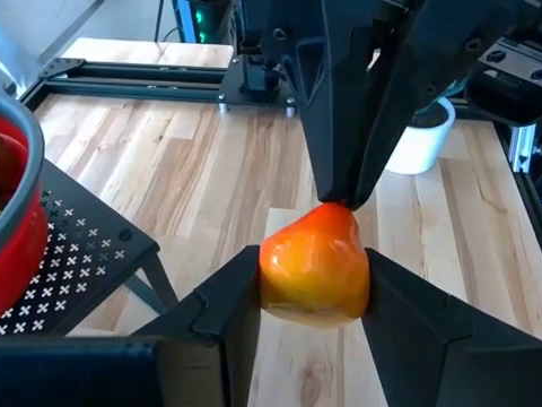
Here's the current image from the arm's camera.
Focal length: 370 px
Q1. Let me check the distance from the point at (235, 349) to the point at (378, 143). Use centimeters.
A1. The distance is about 7.0 cm.

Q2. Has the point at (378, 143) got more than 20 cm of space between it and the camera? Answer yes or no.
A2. No

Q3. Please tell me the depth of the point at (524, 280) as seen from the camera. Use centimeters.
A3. Approximately 38.7 cm.

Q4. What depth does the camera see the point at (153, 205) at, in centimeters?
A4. 47.0 cm.

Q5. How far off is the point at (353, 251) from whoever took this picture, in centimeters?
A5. Roughly 9.2 cm.

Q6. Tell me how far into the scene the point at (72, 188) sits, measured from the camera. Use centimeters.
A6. I'd estimate 30.6 cm.

